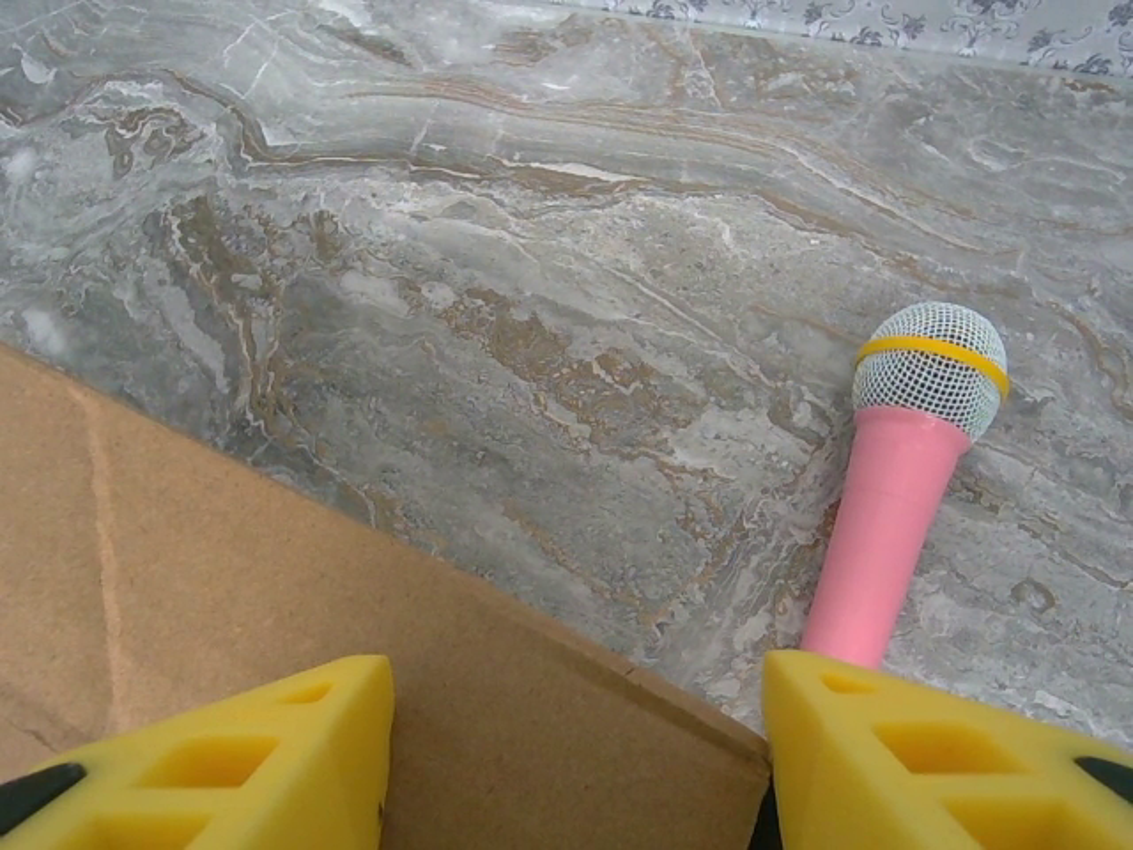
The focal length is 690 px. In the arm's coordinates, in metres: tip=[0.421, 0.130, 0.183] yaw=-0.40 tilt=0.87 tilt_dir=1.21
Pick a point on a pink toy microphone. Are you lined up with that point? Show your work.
Pink toy microphone: pixel (930, 379)
Where the gripper would land, going straight down: (576, 687)
Gap right in the picture ≈ 0.117 m
Gap up in the picture ≈ 0.103 m
Picture right, in the arm's axes = (cos(yaw), sin(yaw)) = (cos(-0.40), sin(-0.40)) = (0.921, -0.389)
Picture up, in the arm's axes = (-sin(yaw), cos(yaw)) = (0.389, 0.921)
Move = gap right × picture right + gap up × picture up = 0.117 × (0.921, -0.389) + 0.103 × (0.389, 0.921) = (0.148, 0.049) m
New position = tip + move = (0.421, 0.130) + (0.148, 0.049) = (0.569, 0.179) m
Distance to move = √(0.148² + 0.049²) = 0.156 m
Lined up (within 0.02 m)? 0.156 ≥ 0.02, so no
